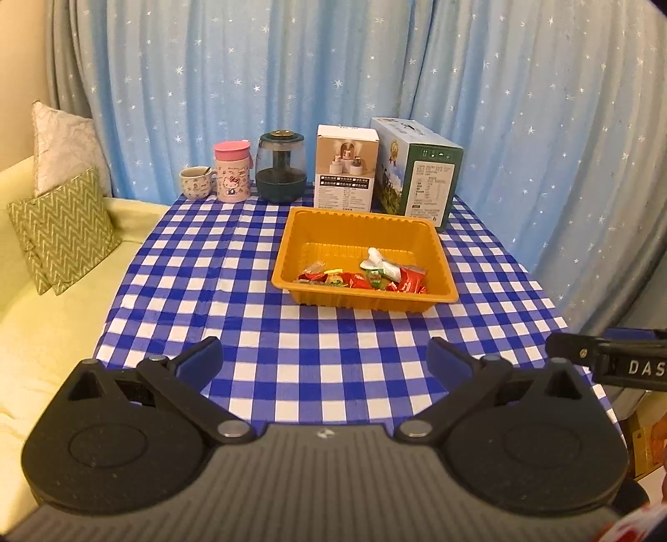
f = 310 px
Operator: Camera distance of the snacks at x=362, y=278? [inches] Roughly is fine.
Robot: approximately 19 in
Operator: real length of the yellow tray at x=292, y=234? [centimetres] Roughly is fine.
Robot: approximately 27 cm
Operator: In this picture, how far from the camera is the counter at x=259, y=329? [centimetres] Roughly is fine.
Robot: approximately 43 cm
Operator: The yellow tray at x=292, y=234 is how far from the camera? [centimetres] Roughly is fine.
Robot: approximately 53 cm
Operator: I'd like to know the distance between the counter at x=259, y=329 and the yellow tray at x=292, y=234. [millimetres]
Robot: approximately 177 mm
